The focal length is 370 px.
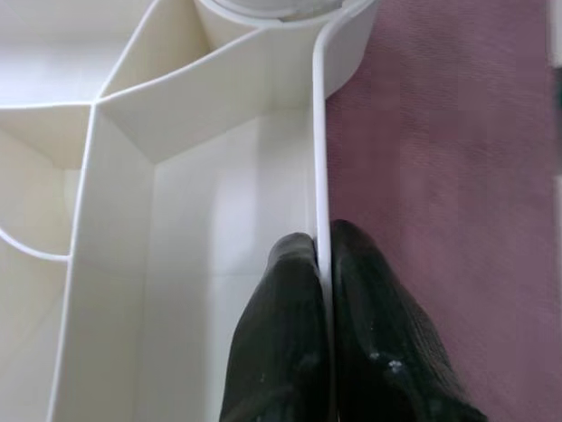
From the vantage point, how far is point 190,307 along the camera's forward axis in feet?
0.483

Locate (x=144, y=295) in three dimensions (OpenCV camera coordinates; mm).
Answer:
(-56, 35, 152)

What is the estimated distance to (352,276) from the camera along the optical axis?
0.222ft

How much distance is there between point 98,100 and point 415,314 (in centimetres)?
12.5

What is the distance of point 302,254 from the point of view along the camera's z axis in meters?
0.073

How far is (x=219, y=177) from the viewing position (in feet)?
0.526

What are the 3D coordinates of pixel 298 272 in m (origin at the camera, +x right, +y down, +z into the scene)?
(0.003, 0.011, 0.069)

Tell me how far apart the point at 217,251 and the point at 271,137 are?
0.176ft

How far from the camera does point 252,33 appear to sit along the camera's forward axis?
0.386 feet

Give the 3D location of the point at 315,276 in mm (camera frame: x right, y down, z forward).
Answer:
(7, 12, 70)

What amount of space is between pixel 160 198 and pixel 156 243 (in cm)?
2.0

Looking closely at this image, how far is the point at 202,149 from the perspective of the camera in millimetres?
165

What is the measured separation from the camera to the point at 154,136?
0.501ft

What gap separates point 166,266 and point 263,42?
3.74 inches

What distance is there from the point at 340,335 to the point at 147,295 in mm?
109

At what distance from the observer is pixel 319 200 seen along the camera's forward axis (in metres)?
0.082

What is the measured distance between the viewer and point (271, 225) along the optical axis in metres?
0.149
